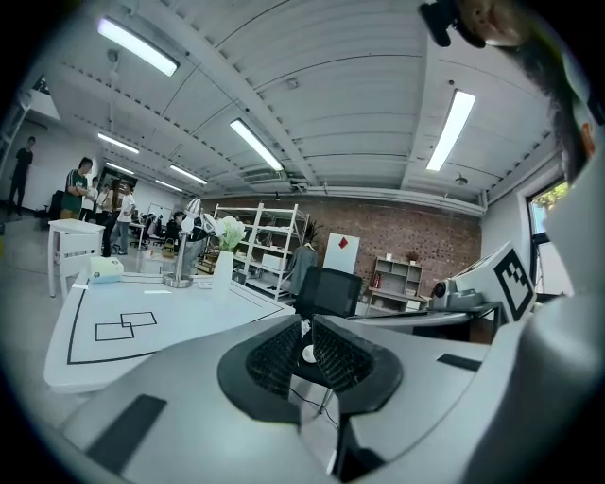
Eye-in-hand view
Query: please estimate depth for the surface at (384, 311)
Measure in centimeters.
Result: around 236.1 centimeters
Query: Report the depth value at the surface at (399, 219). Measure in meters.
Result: around 2.548 meters
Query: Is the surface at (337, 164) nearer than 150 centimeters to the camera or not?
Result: no
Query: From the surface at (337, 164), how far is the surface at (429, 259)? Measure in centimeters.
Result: around 256.1 centimeters
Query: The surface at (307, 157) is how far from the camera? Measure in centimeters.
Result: around 253.2 centimeters
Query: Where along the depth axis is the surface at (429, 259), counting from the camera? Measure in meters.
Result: around 2.195 meters
